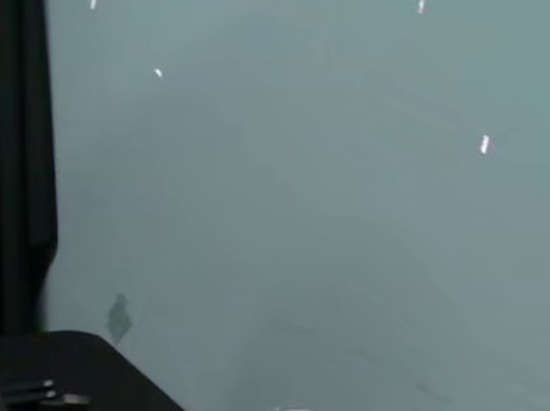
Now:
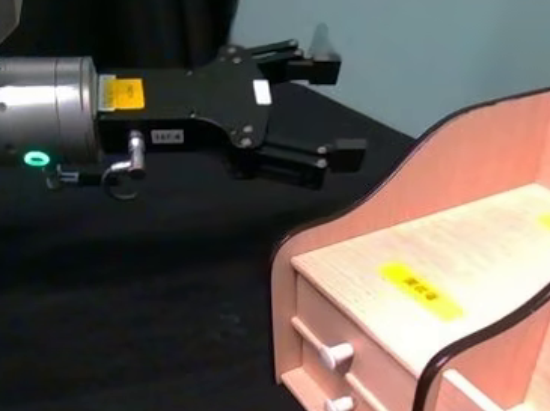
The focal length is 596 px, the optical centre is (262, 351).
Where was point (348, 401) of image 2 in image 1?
out of view
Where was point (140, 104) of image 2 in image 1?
out of view
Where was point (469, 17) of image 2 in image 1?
[228, 335]
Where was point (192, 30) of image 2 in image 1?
[7, 274]
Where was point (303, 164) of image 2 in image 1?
out of view
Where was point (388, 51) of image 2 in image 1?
[170, 339]
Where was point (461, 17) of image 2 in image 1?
[223, 333]
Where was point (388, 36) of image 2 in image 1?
[170, 327]
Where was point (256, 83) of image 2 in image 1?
out of view
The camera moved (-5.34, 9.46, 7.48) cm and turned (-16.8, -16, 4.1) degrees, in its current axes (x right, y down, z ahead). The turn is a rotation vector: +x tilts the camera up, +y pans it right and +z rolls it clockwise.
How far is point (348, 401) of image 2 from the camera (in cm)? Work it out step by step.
In image 1: out of view, so can't triangulate
Estimated depth: about 30.0 cm
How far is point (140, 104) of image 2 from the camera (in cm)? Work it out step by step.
In image 1: out of view, so can't triangulate
Estimated depth: about 32.5 cm
